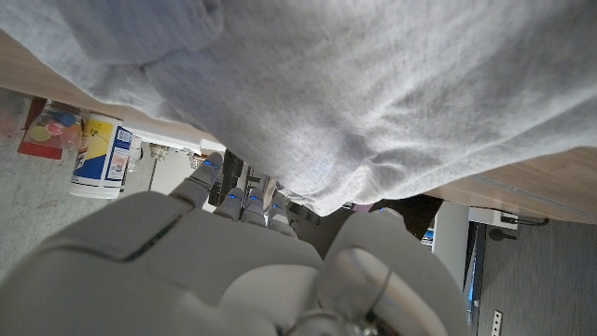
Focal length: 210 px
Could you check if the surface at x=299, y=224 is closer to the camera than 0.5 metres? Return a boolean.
false
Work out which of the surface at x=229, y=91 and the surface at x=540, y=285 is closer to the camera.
the surface at x=229, y=91
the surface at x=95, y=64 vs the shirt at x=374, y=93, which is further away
the surface at x=95, y=64
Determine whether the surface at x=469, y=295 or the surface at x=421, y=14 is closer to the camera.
the surface at x=421, y=14
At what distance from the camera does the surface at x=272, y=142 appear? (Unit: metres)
0.118 metres
